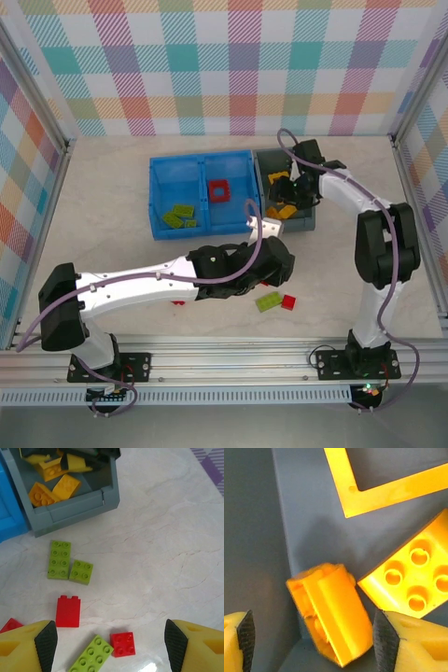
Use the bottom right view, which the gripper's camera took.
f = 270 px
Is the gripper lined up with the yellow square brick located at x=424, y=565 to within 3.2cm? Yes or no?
No.

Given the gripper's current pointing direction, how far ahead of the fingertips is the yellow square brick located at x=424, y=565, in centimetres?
3.6cm forward.

